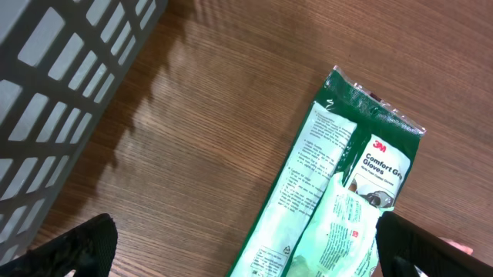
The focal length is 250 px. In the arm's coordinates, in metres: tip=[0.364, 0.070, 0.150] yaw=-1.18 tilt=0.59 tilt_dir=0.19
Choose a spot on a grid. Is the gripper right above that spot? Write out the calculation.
Grid: at (72, 41)
Where the gripper would land: (224, 191)
Error right in the image ≈ -0.090 m
Error up in the image ≈ 0.090 m
Image right, in the arm's axes = (cos(yaw), sin(yaw)) = (cos(-1.18), sin(-1.18)) = (0.381, -0.925)
Image up, in the arm's axes = (-sin(yaw), cos(yaw)) = (0.925, 0.381)
Move = error right * image right + error up * image up = -0.090 * (0.381, -0.925) + 0.090 * (0.925, 0.381) = (0.049, 0.118) m
Goal = tip + move = (0.364, 0.070) + (0.049, 0.118) = (0.413, 0.188) m
Distance to move = sqrt(0.049^2 + 0.118^2) = 0.128 m
Lined up (within 0.02 m)? 0.128 >= 0.02, so no
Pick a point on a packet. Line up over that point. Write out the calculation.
Packet: at (357, 141)
Where the gripper would land: (224, 191)
Error right in the image ≈ 0.140 m
Error up in the image ≈ 0.055 m
Image right, in the arm's axes = (cos(yaw), sin(yaw)) = (cos(-1.18), sin(-1.18)) = (0.381, -0.925)
Image up, in the arm's axes = (-sin(yaw), cos(yaw)) = (0.925, 0.381)
Move = error right * image right + error up * image up = 0.140 * (0.381, -0.925) + 0.055 * (0.925, 0.381) = (0.104, -0.109) m
Goal = tip + move = (0.364, 0.070) + (0.104, -0.109) = (0.468, -0.039) m
Distance to move = sqrt(0.104^2 + (-0.109)^2) = 0.151 m
Lined up before the move (within 0.02 m)? 0.151 >= 0.02, so no
